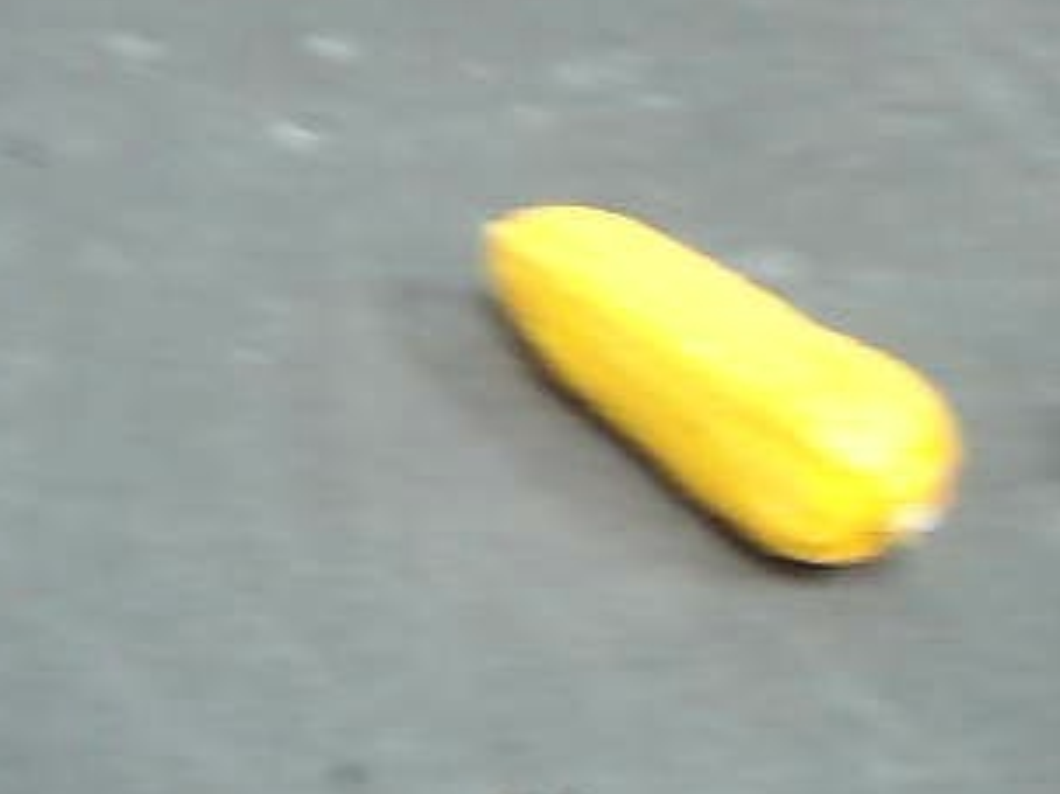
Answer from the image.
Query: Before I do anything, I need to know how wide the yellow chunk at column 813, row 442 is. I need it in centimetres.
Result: 4.5 cm
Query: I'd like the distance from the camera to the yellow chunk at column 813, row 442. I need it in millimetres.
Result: 300 mm
